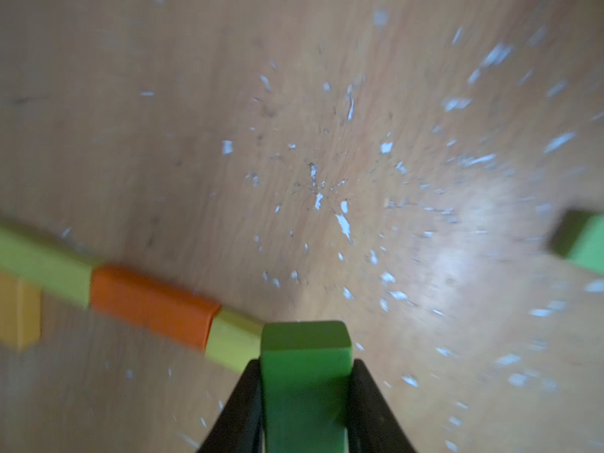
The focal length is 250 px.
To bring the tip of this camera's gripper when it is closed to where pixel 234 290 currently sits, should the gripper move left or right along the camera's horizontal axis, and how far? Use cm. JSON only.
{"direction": "left", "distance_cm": 4.4}

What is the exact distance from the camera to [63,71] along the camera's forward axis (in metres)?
0.150

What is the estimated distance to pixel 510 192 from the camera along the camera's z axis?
0.422 ft

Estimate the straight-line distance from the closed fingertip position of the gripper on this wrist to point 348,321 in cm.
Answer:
6.9

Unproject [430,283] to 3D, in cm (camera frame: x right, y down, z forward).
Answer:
(7.3, 3.1, 14.5)

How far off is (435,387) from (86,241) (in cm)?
24.7

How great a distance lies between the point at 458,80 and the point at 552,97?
0.139 ft

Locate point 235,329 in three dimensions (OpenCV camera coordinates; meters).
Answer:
(-0.041, 0.060, 0.158)

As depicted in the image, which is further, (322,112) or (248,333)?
(248,333)

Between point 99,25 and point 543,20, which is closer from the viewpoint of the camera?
point 543,20

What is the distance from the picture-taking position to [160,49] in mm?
139

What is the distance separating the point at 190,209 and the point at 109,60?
89mm

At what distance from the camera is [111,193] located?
0.533ft

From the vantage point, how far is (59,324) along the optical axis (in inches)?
7.60

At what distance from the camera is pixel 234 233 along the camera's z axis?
0.156 meters

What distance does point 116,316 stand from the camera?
169 millimetres

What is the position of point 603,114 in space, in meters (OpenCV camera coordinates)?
(0.138, -0.049, 0.116)

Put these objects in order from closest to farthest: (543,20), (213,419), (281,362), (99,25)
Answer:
(281,362), (543,20), (99,25), (213,419)

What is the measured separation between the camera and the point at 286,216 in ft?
0.487

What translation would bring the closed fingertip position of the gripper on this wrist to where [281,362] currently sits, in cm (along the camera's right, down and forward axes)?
(-0.7, -1.2, -1.6)

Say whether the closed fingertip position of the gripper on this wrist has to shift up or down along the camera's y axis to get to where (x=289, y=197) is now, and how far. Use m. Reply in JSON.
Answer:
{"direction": "up", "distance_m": 0.067}

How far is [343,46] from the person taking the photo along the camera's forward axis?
0.126m

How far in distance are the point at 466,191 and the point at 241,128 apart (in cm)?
12.4

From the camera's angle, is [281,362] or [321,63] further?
[321,63]

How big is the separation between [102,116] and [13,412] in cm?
26.2

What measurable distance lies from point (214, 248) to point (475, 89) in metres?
0.162

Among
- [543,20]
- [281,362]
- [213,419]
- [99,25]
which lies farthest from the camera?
[213,419]
